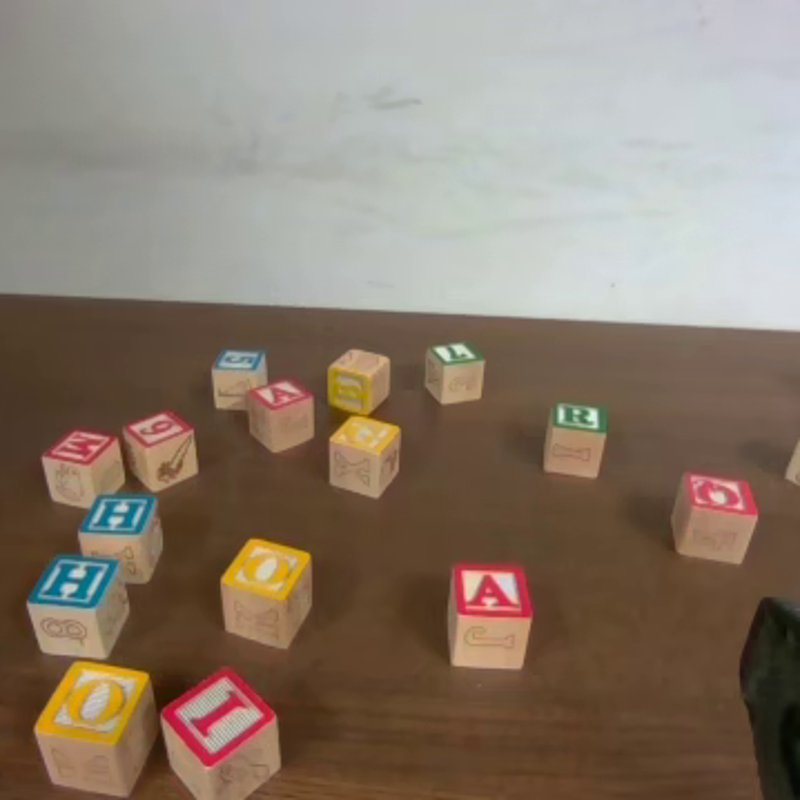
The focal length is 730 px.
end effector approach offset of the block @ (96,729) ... 97 mm
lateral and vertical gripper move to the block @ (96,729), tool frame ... 82 mm left; 133 mm down
